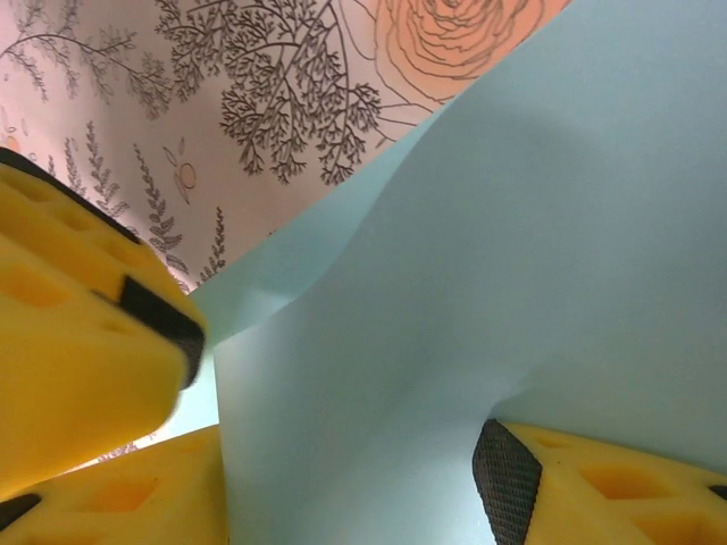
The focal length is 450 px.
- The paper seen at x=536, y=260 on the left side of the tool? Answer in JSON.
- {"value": false}
